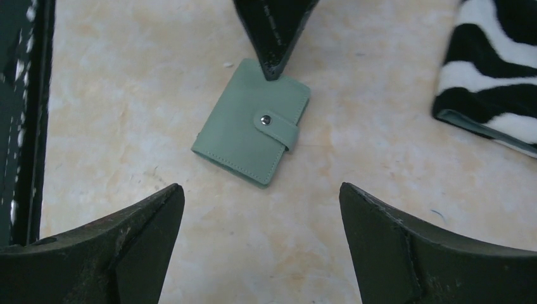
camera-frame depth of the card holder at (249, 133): 0.248 meters
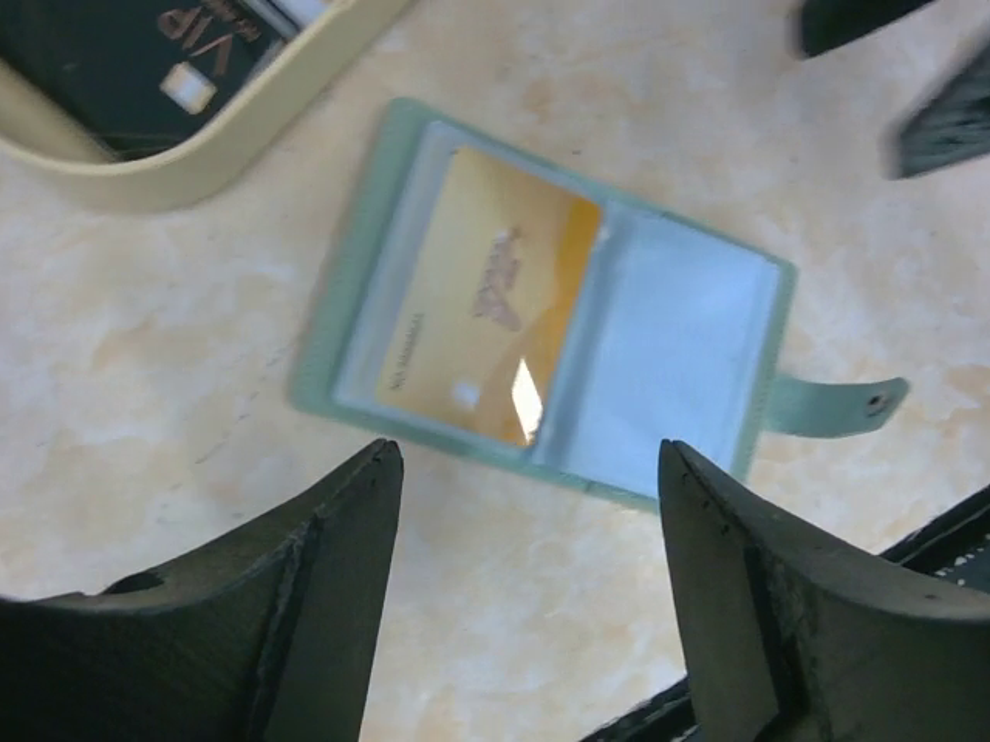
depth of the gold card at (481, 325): 0.213 meters
